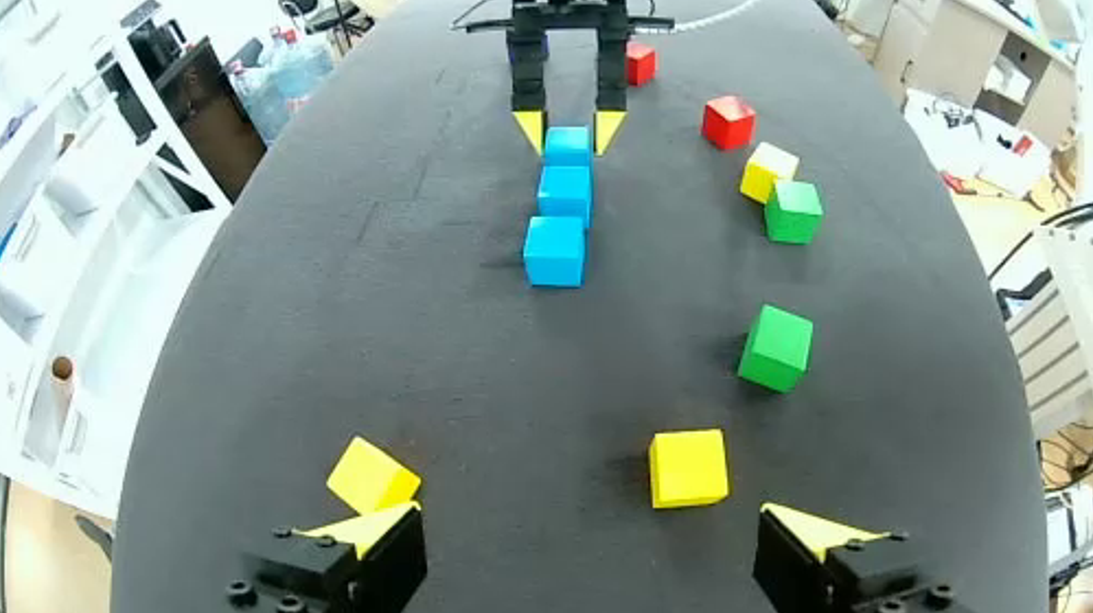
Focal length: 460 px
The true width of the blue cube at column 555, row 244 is 33 millimetres.
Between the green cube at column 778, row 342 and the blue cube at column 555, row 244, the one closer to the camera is the green cube.
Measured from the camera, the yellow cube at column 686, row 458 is 194 millimetres away.
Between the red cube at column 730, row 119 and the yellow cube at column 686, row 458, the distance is 254 millimetres.
